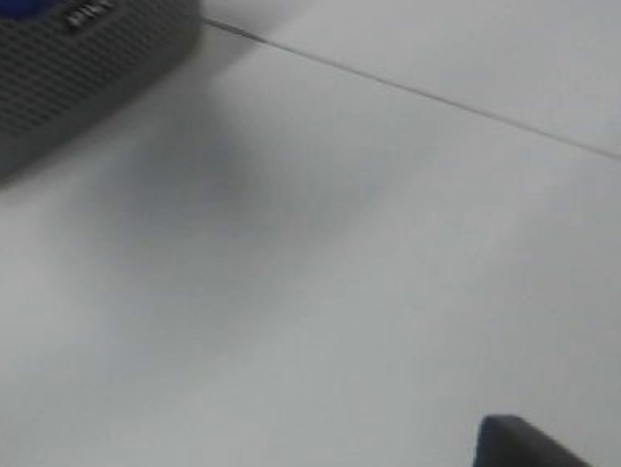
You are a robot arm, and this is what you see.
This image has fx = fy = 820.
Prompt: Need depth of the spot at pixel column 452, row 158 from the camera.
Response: Close to 21.0 in.

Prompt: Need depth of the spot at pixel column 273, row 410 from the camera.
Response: Close to 15.3 in.

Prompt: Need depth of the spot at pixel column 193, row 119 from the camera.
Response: Close to 22.5 in.

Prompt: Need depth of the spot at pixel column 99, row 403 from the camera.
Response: Close to 15.4 in.

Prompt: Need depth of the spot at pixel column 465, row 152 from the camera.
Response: Close to 21.2 in.

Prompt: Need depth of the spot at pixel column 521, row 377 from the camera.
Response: Close to 15.9 in.

